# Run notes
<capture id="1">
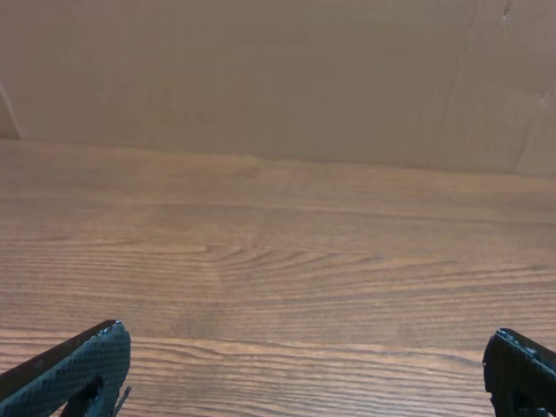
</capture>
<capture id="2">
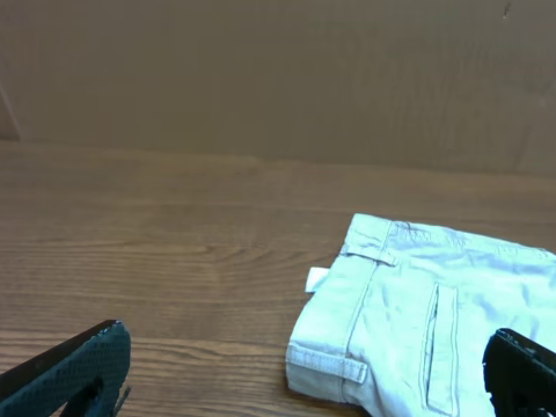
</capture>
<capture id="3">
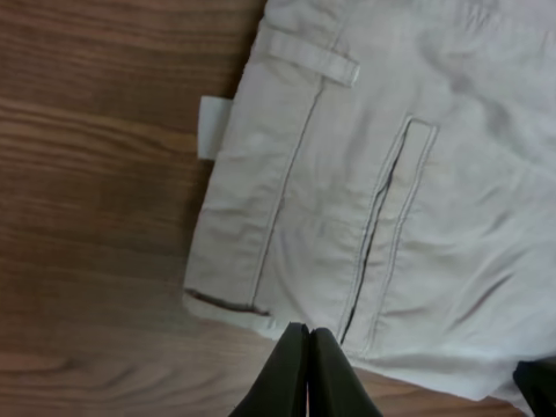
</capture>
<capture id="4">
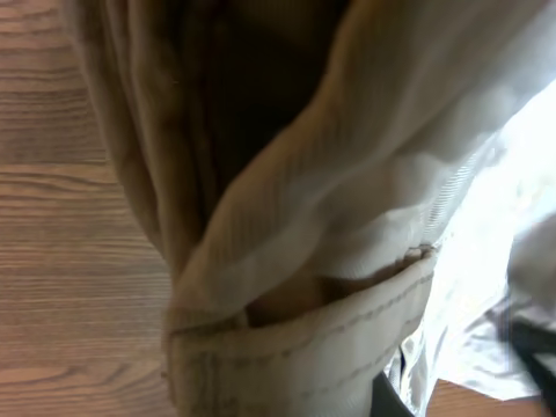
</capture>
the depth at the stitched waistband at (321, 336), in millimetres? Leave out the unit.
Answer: 74
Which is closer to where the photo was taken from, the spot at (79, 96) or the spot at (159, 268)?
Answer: spot at (79, 96)
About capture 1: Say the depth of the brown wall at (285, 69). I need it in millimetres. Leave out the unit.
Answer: 541
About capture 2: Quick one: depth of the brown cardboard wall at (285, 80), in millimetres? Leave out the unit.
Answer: 549
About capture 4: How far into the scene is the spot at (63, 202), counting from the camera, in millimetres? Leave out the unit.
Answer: 240
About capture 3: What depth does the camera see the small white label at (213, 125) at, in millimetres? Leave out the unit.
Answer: 227
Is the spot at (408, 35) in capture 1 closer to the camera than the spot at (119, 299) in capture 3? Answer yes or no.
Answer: No
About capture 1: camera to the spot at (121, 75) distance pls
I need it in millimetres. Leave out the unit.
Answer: 565
